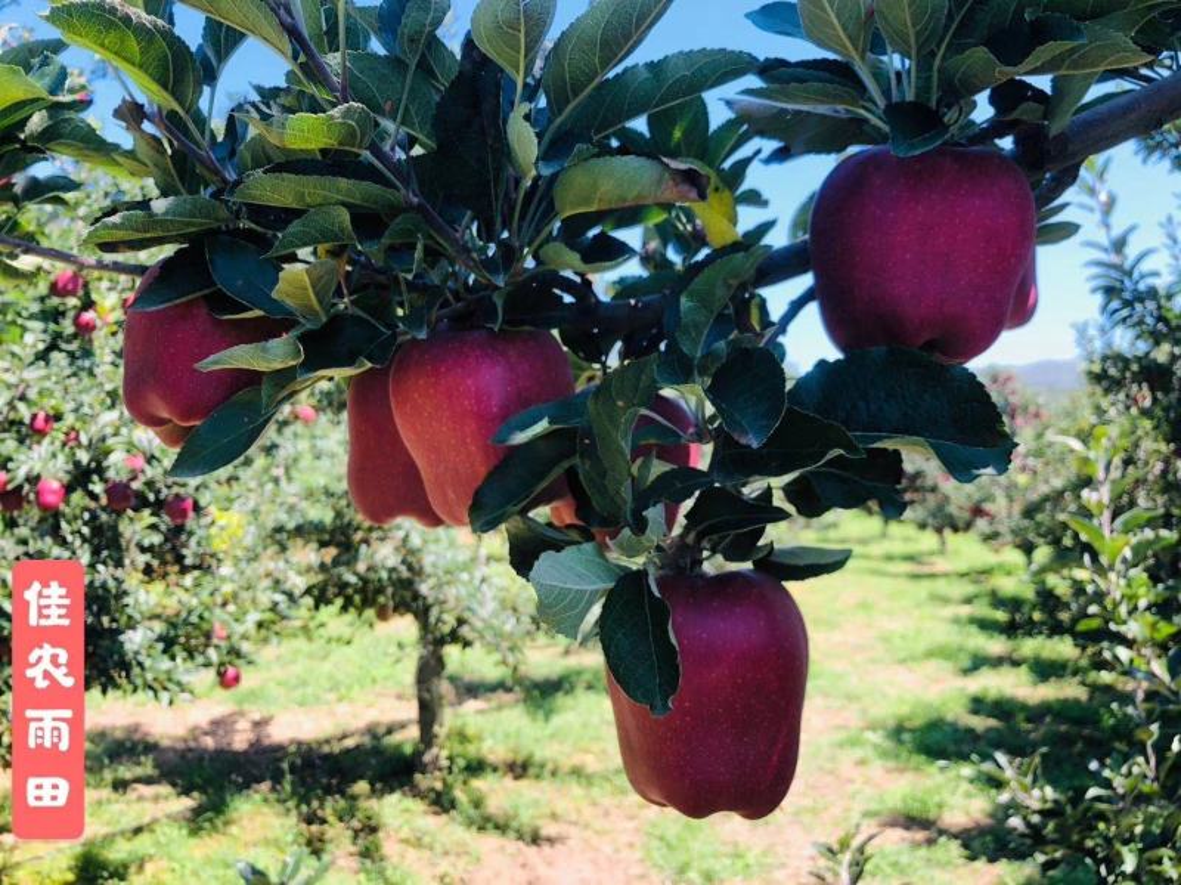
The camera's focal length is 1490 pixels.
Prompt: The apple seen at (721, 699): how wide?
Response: 73 mm.

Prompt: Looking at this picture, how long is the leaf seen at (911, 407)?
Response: 72 mm.

